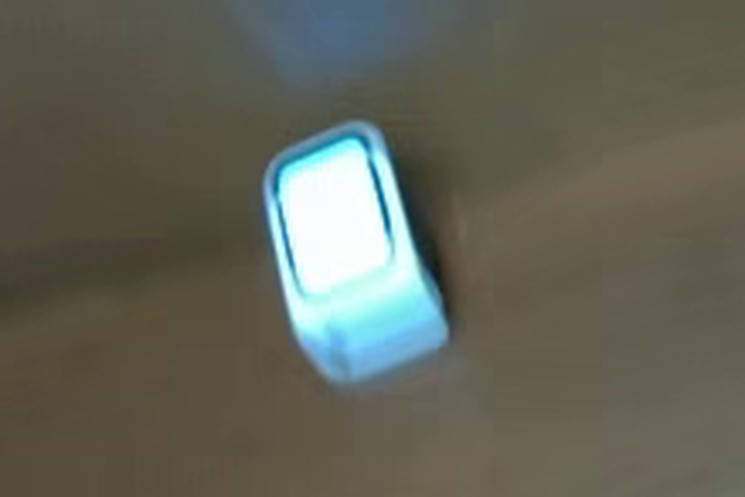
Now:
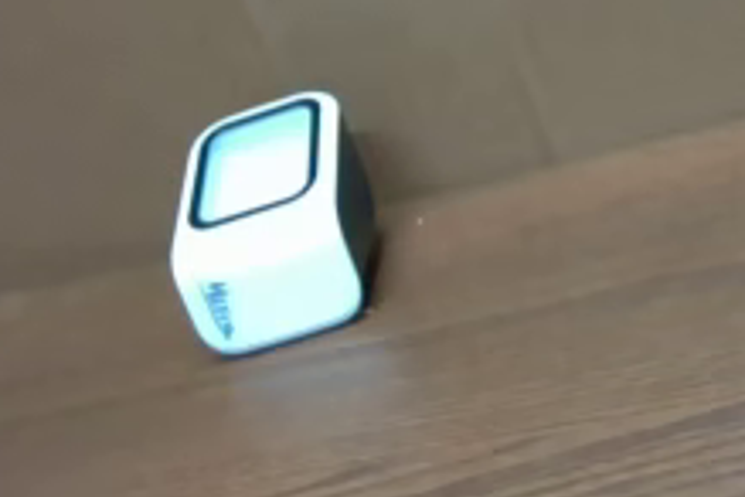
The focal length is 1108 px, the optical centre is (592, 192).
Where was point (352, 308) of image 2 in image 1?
[442, 340]
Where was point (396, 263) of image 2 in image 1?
[464, 283]
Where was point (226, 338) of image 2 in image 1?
[343, 373]
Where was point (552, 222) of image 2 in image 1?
[579, 239]
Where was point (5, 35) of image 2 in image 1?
[54, 108]
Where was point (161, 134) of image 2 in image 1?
[211, 166]
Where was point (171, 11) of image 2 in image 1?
[210, 80]
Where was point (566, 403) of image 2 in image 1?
[641, 439]
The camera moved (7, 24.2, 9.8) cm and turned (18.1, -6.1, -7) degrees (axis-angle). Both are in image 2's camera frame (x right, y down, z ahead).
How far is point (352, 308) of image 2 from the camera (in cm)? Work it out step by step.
Same point in image 1: (442, 340)
Lens distortion: small
Without the rotation = (442, 340) rotated by (-18.1, 6.1, 7) degrees = (512, 707)
Shift in y = 707 − 308 = 399 px
Pixels from centre = 707 − 192 = 515 px
Depth = (focal length × move down − pixels from centre × move ahead) / shift = (1108 × 24.2 − 515 × 9.8) / 399 = (26813.6 − 5047) / 399 = 21766.6 / 399 = 54.6 cm
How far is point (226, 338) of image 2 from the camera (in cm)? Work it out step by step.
Same point in image 1: (343, 373)
Lens distortion: small
Without the rotation = (343, 373) rotated by (-18.1, 6.1, 7) degrees = (401, 728)
Shift in y = 728 − 338 = 390 px
Pixels from centre = 728 − 192 = 536 px
Depth = (focal length × move down − pixels from centre × move ahead) / shift = (1108 × 24.2 − 536 × 9.8) / 390 = (26813.6 − 5252.8) / 390 = 21560.8 / 390 = 55.3 cm
